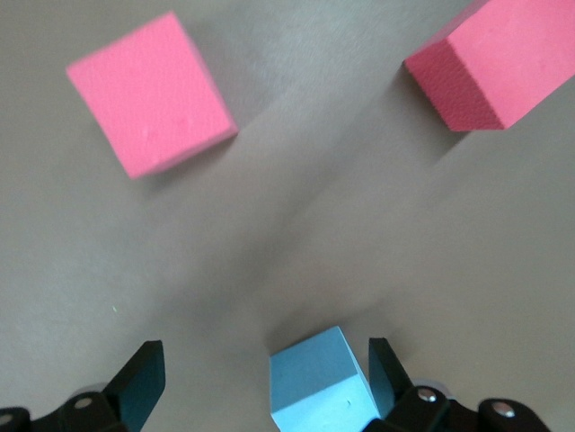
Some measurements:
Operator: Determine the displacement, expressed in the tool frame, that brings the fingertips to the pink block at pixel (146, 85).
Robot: 5.9 cm left / 12.3 cm up / 2.1 cm forward.
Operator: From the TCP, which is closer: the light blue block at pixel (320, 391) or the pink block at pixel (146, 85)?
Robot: The light blue block.
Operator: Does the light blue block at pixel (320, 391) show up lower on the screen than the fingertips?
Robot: Yes.
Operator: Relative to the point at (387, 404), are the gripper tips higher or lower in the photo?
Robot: Higher.
